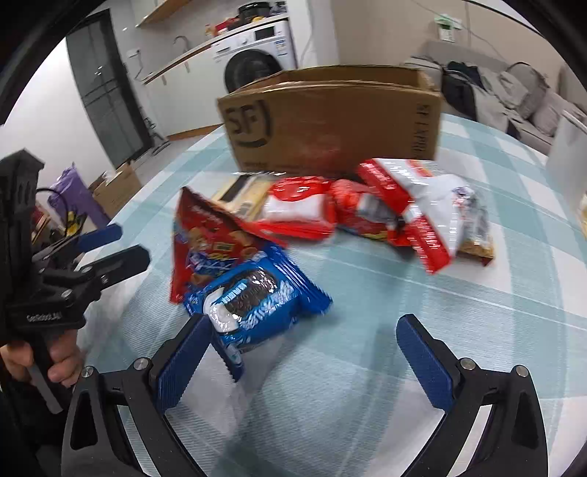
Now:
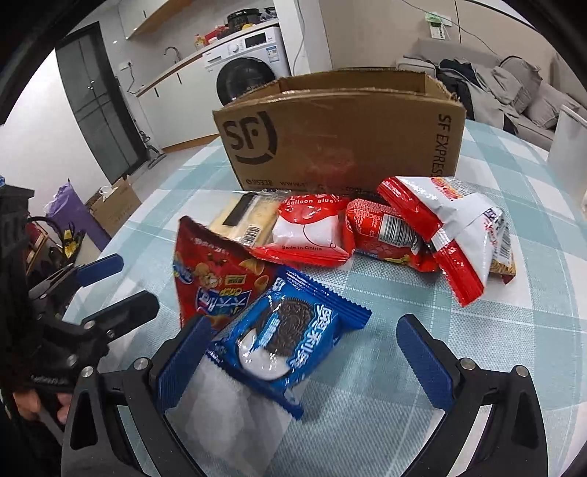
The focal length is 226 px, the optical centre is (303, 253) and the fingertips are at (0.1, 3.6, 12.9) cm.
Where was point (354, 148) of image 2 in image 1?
[341, 134]
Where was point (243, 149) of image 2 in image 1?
[242, 134]
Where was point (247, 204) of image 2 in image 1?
[243, 184]
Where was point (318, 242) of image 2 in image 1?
[305, 217]
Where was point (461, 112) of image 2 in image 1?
[438, 102]
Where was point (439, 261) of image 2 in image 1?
[410, 234]
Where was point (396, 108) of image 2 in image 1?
[379, 97]
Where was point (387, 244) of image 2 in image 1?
[366, 219]
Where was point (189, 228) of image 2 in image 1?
[188, 196]
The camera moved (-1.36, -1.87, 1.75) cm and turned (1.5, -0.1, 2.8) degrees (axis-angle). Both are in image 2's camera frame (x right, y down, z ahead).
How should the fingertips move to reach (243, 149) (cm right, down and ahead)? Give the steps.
In image 1: (242, 134)
Lens distortion: too large to triangulate
Depth ~ 21.7 cm
Right of the camera ~ -6.5 cm
Down from the camera ~ -11.1 cm
From the fingertips = (right, down, depth) - fingertips = (-6.5, -11.1, 21.7) - (0.1, 3.6, 12.9) = (-6.6, -14.7, 8.8) cm
Between the fingers? no
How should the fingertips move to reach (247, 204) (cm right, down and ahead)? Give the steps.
In image 1: (243, 184)
Lens distortion: too large to triangulate
Depth ~ 23.3 cm
Right of the camera ~ -6.0 cm
Down from the camera ~ -5.2 cm
From the fingertips = (right, down, depth) - fingertips = (-6.0, -5.2, 23.3) - (0.1, 3.6, 12.9) = (-6.1, -8.8, 10.4) cm
Between the fingers? no
